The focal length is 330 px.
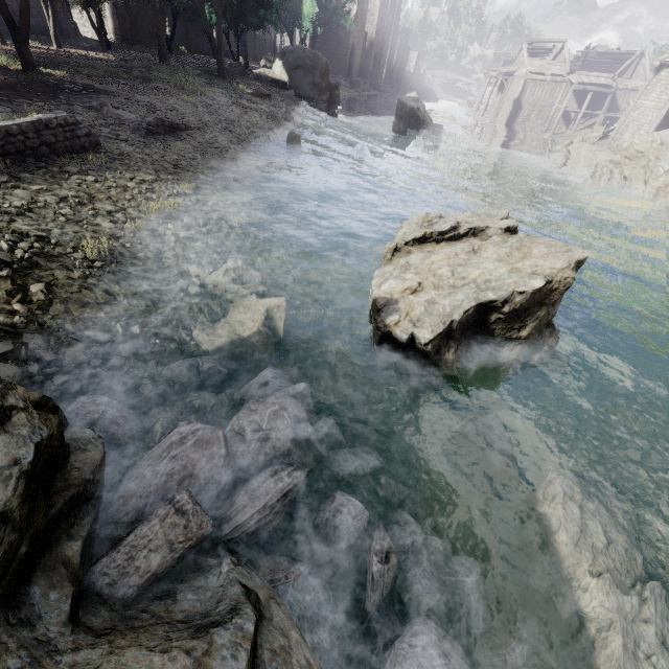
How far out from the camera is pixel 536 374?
6.46 meters

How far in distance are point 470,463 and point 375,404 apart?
5.11 ft

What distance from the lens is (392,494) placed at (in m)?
4.08

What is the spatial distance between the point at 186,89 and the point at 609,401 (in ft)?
61.8

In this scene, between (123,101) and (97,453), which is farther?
(123,101)

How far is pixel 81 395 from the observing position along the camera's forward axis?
369 cm

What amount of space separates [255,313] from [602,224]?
51.5 feet

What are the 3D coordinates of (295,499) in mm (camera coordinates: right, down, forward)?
(-424, 1782, 3621)

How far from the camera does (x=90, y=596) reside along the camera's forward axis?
235 cm

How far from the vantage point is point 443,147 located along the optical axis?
89.6ft

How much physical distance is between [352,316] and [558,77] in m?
52.5

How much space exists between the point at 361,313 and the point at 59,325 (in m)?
4.95

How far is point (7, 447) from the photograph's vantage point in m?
2.19

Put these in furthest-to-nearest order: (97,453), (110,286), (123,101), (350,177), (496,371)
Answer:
1. (350,177)
2. (123,101)
3. (496,371)
4. (110,286)
5. (97,453)

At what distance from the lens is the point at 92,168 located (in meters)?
7.12

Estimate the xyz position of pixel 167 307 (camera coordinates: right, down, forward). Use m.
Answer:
(-2.61, -0.42, 5.25)

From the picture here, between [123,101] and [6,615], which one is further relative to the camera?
[123,101]

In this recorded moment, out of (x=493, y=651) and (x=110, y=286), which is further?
(x=110, y=286)

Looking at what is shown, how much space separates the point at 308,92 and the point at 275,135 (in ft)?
58.2

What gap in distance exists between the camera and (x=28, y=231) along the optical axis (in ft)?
15.9

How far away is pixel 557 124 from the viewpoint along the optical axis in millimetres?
41406

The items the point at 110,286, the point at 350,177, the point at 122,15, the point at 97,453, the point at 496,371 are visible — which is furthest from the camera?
the point at 122,15

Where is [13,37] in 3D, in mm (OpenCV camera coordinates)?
(-9805, -9071, 10203)
